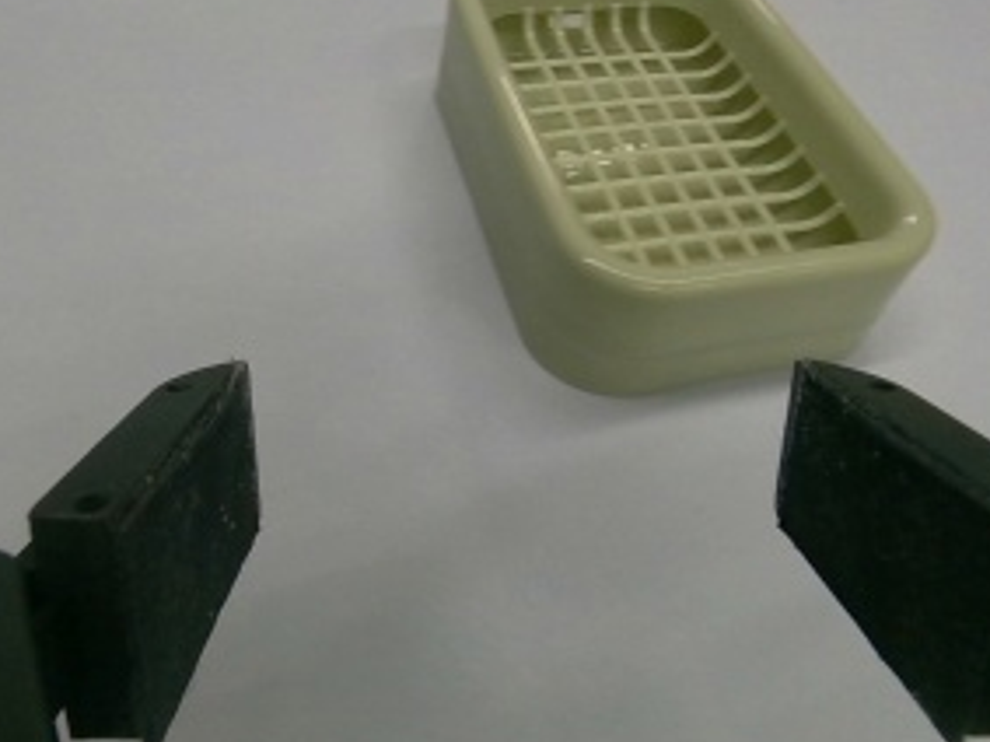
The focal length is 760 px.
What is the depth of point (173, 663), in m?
0.07
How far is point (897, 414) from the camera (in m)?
0.08
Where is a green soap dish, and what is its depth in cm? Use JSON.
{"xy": [704, 215], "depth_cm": 17.9}
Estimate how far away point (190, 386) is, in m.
0.09
